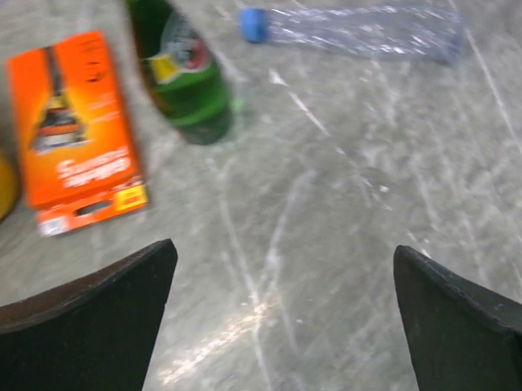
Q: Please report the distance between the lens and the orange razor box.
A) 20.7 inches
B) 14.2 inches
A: B
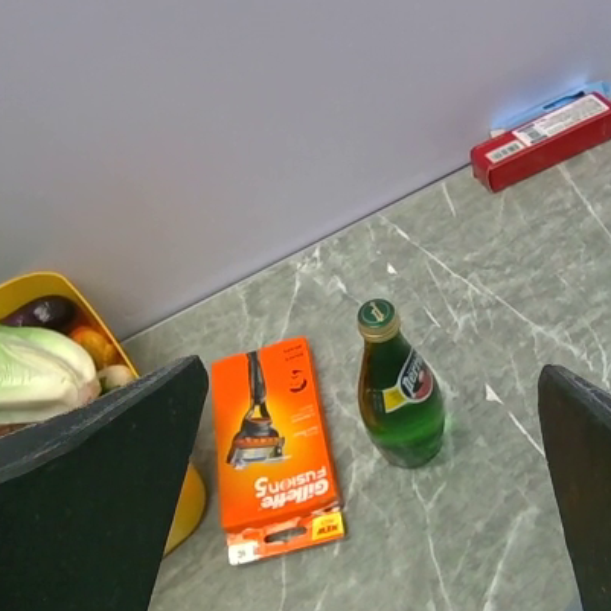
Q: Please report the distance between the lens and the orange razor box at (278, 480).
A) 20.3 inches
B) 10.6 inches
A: A
